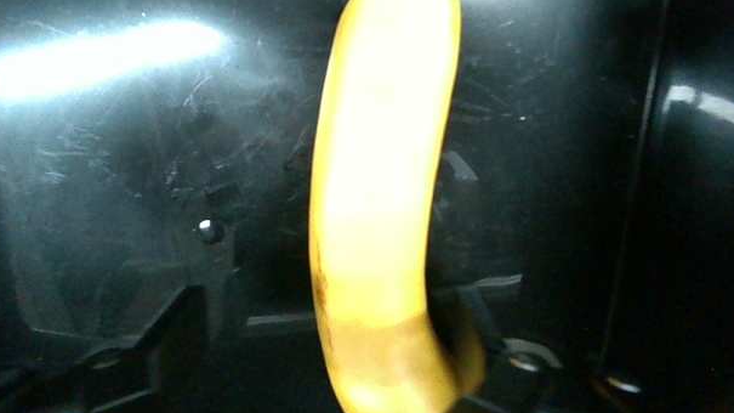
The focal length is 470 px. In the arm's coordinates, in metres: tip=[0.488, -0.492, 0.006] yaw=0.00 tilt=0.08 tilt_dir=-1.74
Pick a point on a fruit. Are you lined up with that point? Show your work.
Fruit: pixel (325, 323)
Going straight down, the gripper lands at: (329, 316)
Error right in the image ≈ 0.002 m
Error up in the image ≈ 0.017 m
Image right, in the arm's axes = (cos(yaw), sin(yaw)) = (cos(0.00), sin(0.00)) = (1.000, 0.000)
Image up, in the arm's axes = (-sin(yaw), cos(yaw)) = (0.000, 1.000)
Move = error right × image right + error up × image up = 0.002 × (1.000, 0.000) + 0.017 × (0.000, 1.000) = (0.002, 0.017) m
Goal = tip + move = (0.488, -0.492) + (0.002, 0.017) = (0.490, -0.475) m
Length of the move = √(0.002² + 0.017²) = 0.017 m
Lined up (within 0.02 m)? 0.017 < 0.02, so yes
